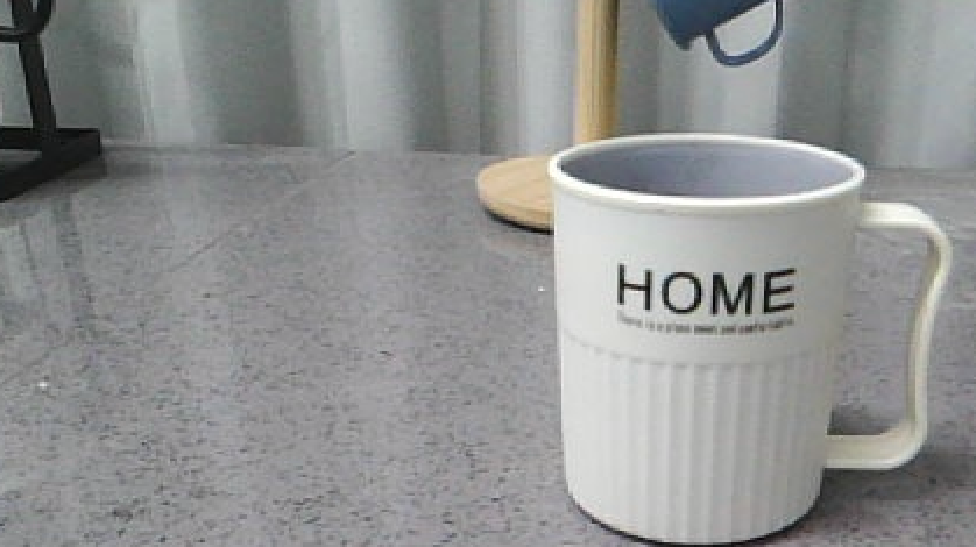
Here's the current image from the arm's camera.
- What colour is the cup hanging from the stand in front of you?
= The hanging cup is blue.
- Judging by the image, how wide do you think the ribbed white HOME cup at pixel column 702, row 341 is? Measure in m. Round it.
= 0.10
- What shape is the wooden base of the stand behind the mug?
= Round and flat
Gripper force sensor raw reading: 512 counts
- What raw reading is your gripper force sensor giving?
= My gripper force sensor reads 512 counts.
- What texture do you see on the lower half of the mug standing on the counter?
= Vertical ribs
